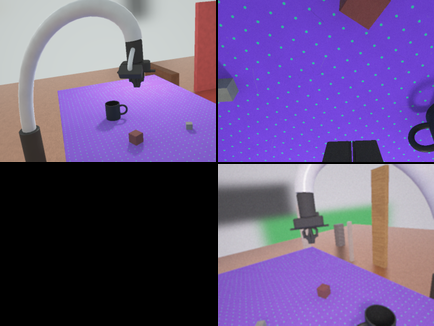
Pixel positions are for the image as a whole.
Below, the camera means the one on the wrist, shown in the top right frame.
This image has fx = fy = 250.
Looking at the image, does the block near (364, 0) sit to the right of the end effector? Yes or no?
Yes

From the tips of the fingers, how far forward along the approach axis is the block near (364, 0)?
The block near (364, 0): 18.3cm.

